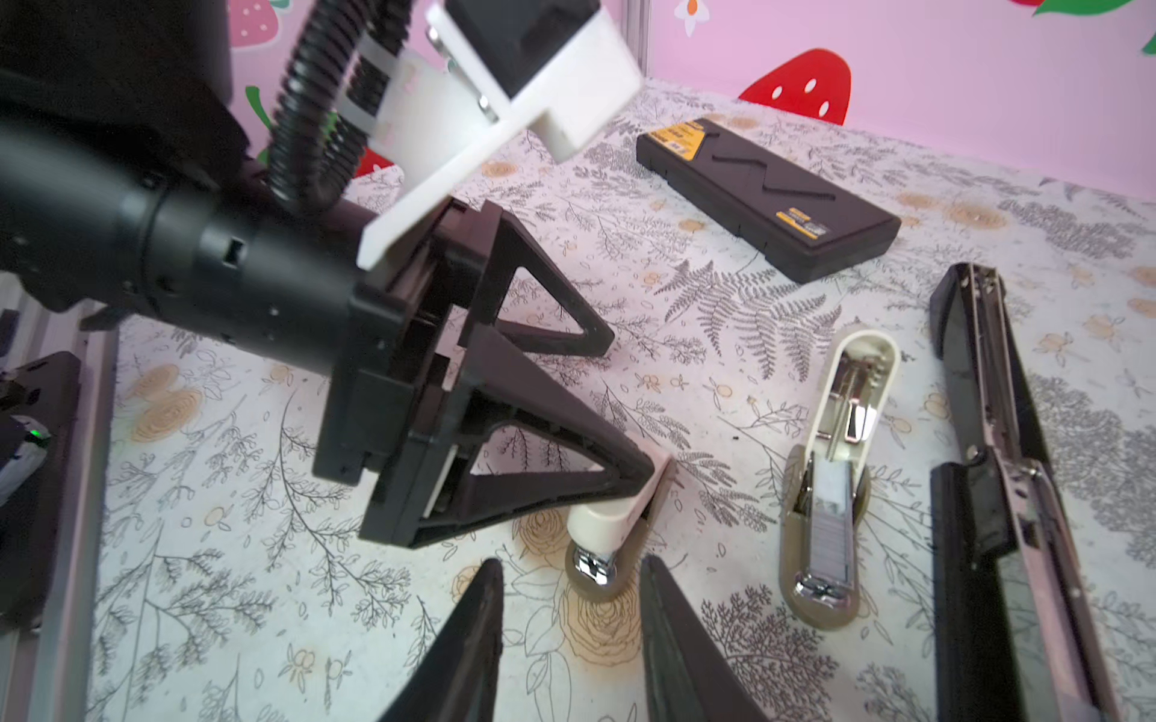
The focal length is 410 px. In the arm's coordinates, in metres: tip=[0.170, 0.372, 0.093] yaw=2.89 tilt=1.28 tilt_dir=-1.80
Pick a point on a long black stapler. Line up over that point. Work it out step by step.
Long black stapler: pixel (1021, 665)
Going straight down, the gripper lands at: (582, 667)
Error right in the image ≈ 0.140 m
Error up in the image ≈ -0.007 m
Image right, in the arm's axes = (cos(yaw), sin(yaw)) = (cos(2.89), sin(2.89)) = (-0.969, 0.249)
Image up, in the arm's axes = (-sin(yaw), cos(yaw)) = (-0.249, -0.969)
Move = error right · image right + error up · image up = 0.140 · (-0.969, 0.249) + (-0.007) · (-0.249, -0.969) = (-0.134, 0.042) m
Goal = tip + move = (0.170, 0.372) + (-0.134, 0.042) = (0.036, 0.414) m
Distance to move = √((-0.134)² + 0.042²) = 0.140 m
Lined up before the move (within 0.02 m)? 0.140 ≥ 0.02, so no
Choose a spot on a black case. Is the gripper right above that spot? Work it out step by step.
Black case: pixel (813, 227)
Going straight down, the gripper lands at: (582, 667)
Error right in the image ≈ 0.177 m
Error up in the image ≈ 0.235 m
Image right, in the arm's axes = (cos(yaw), sin(yaw)) = (cos(2.89), sin(2.89)) = (-0.969, 0.249)
Image up, in the arm's axes = (-sin(yaw), cos(yaw)) = (-0.249, -0.969)
Move = error right · image right + error up · image up = 0.177 · (-0.969, 0.249) + 0.235 · (-0.249, -0.969) = (-0.230, -0.184) m
Goal = tip + move = (0.170, 0.372) + (-0.230, -0.184) = (-0.060, 0.188) m
Distance to move = √((-0.230)² + (-0.184)²) = 0.295 m
Lined up (within 0.02 m)? 0.295 ≥ 0.02, so no
